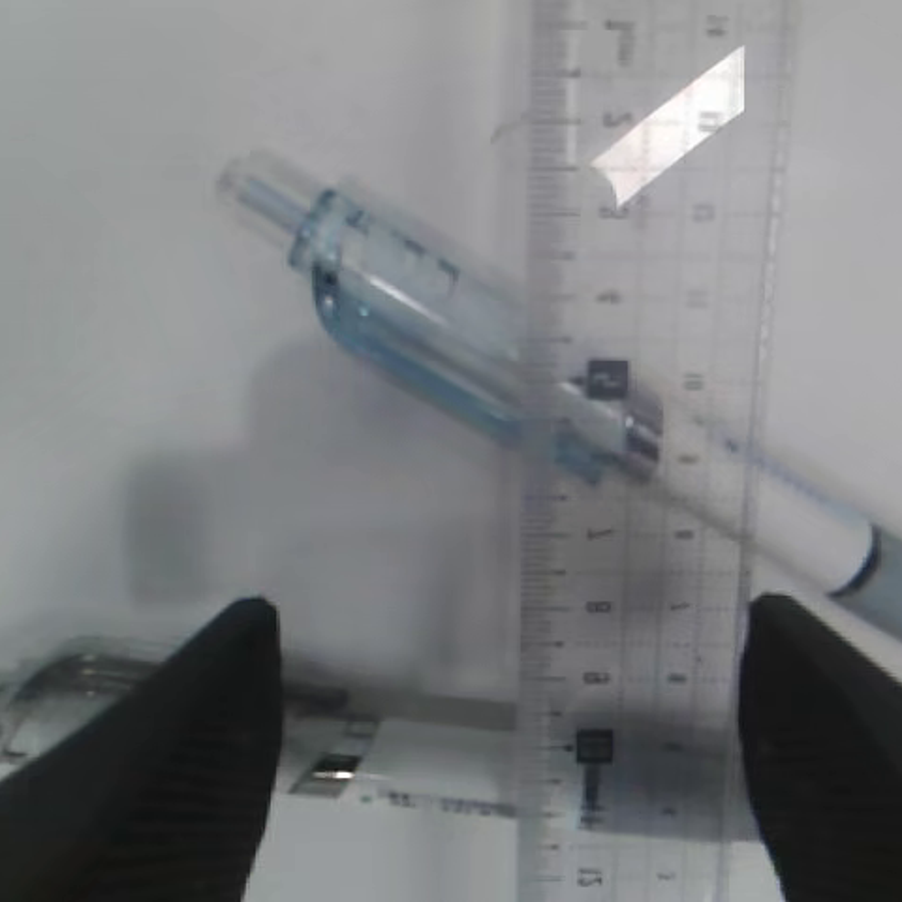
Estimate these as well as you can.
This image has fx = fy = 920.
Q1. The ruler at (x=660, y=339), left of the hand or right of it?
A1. right

